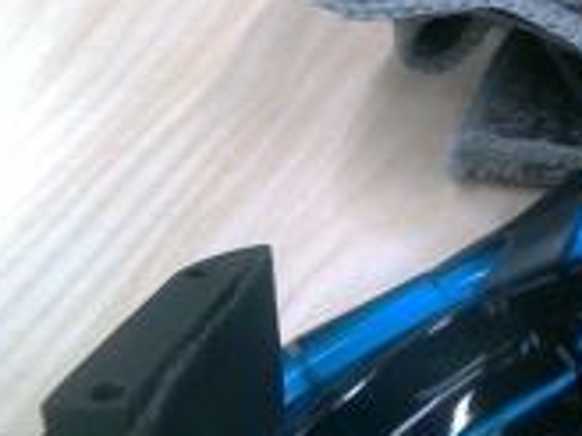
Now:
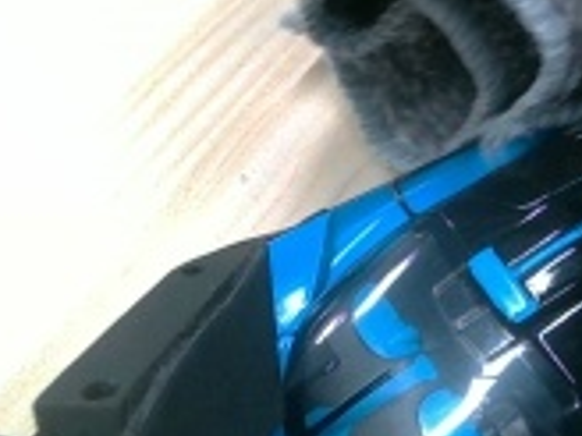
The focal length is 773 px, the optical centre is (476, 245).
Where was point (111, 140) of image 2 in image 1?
[9, 259]
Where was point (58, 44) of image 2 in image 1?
out of view
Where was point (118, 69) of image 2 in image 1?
[20, 175]
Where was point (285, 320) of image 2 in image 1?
out of view
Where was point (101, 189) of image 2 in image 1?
out of view
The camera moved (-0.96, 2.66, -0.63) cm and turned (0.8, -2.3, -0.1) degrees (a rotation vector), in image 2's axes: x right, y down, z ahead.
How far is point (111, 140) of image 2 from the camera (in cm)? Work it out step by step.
In image 1: (9, 259)
Lens distortion: small
Corrected for the turn = (9, 259) rotated by (-0.8, 2.3, 0.1) degrees = (50, 269)
Parallax in y = 269 - 140 = 129 px
Pixels from centre = 269 - 245 = 24 px
Depth = (focal length * move down - pixels from centre * move ahead) / parallax = (773 * 2.66 - 24 * (-0.63)) / 129 = (2056.18 - (-15.12)) / 129 = 2071.3 / 129 = 16.1 cm
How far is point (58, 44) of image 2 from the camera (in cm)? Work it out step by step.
In image 1: out of view, so can't triangulate
Depth ~ 17.6 cm
